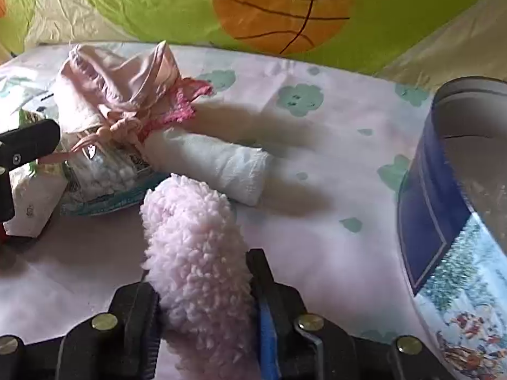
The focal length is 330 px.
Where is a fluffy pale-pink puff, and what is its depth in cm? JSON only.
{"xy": [201, 288], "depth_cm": 8.8}
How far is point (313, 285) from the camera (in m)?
0.158
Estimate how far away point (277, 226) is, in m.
0.189
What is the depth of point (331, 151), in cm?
23.9
